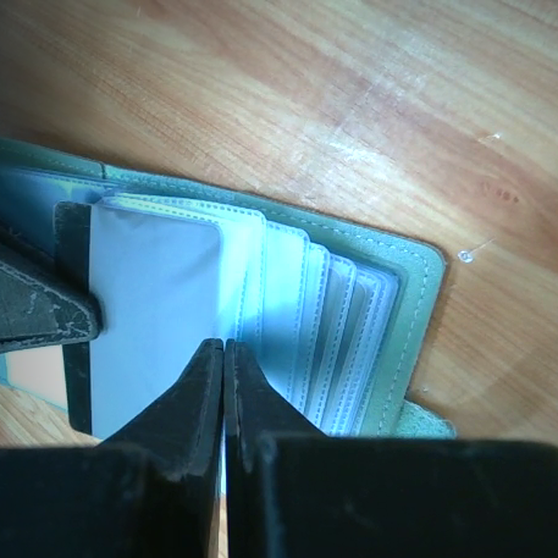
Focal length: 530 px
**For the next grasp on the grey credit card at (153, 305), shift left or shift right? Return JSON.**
{"answer": "left"}

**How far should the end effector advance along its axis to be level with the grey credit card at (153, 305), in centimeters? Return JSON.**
{"answer_cm": 1.6}

